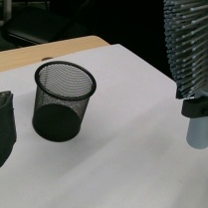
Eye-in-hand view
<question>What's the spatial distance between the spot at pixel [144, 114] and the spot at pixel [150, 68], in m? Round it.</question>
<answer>0.21 meters</answer>
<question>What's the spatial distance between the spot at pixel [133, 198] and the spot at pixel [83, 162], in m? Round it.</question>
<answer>0.09 meters</answer>
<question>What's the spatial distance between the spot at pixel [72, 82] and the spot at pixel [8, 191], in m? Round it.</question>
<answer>0.19 meters</answer>
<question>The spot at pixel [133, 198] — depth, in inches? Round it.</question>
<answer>12 inches</answer>
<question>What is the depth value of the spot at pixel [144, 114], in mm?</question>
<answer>466 millimeters</answer>
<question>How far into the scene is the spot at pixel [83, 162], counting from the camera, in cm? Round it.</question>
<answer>33 centimeters</answer>
